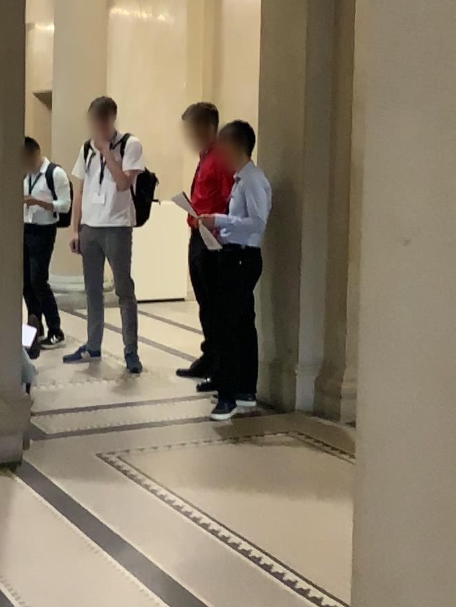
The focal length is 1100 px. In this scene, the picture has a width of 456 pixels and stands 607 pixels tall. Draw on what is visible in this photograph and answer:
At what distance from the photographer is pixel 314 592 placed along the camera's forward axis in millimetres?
3911

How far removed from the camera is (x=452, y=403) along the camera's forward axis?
4.70ft

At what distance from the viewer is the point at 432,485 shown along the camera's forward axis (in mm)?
1477

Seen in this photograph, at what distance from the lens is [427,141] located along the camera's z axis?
145cm

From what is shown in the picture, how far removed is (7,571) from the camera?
159 inches

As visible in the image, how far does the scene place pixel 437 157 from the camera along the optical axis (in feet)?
4.71

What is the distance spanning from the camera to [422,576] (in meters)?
1.50

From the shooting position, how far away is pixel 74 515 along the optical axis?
4.66m
